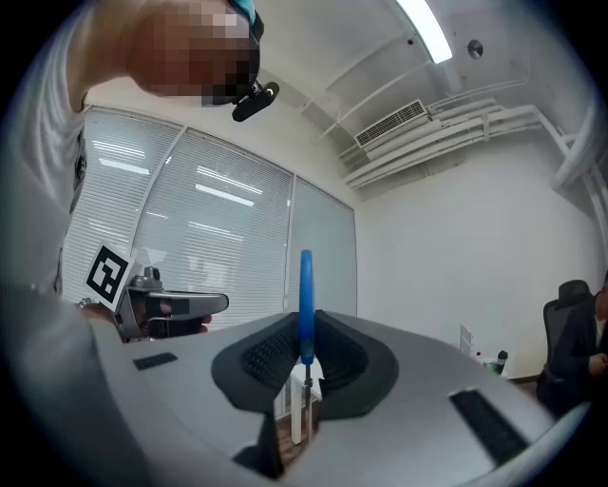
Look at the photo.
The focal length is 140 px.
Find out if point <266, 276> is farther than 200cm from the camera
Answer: no
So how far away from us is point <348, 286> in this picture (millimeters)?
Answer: 1717mm
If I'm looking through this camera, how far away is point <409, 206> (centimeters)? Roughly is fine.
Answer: 166cm
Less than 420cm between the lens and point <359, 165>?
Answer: yes
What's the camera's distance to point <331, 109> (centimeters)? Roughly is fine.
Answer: 149cm
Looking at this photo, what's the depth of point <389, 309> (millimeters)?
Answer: 1554mm
